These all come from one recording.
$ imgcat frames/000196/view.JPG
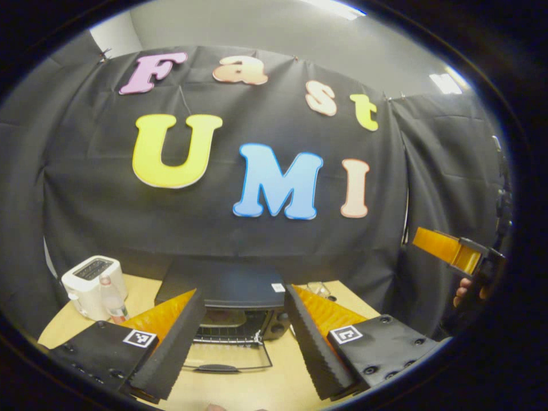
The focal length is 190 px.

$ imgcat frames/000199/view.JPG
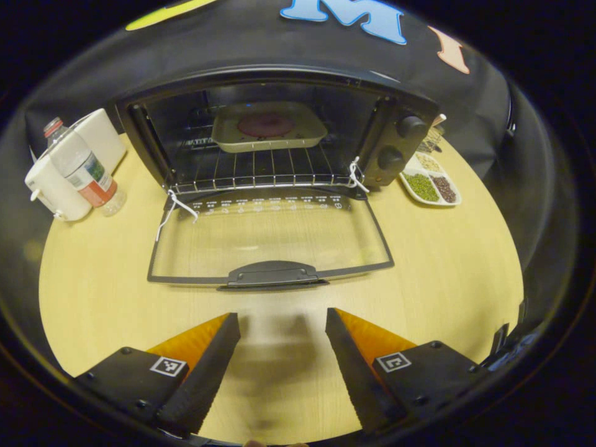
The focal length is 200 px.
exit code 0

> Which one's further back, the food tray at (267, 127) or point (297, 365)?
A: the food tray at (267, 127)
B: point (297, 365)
A
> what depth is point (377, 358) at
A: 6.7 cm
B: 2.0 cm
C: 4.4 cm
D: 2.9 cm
A
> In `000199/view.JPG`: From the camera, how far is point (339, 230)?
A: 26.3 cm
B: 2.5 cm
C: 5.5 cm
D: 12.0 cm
A
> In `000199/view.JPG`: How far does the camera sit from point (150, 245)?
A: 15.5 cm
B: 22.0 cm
B
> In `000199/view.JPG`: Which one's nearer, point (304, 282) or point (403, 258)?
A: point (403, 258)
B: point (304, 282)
B
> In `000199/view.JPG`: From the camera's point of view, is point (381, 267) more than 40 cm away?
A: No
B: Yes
A
